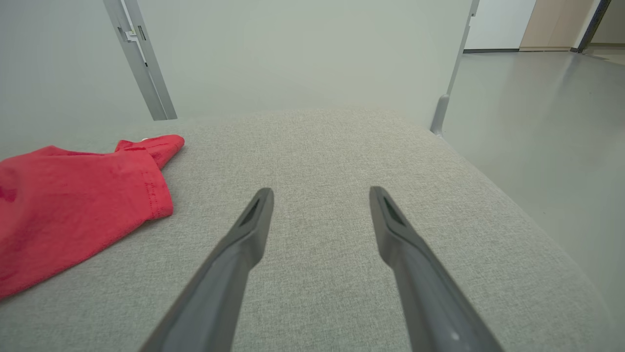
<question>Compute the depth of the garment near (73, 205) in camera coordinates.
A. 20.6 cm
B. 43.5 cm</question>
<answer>A</answer>
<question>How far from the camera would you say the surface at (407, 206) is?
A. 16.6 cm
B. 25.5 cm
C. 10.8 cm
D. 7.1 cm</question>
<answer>B</answer>
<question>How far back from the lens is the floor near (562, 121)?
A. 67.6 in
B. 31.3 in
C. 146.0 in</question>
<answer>A</answer>
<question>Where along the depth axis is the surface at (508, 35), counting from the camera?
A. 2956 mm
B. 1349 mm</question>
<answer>A</answer>
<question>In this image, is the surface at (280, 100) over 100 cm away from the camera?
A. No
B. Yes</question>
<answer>A</answer>
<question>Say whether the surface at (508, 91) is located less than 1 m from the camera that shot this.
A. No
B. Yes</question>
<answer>A</answer>
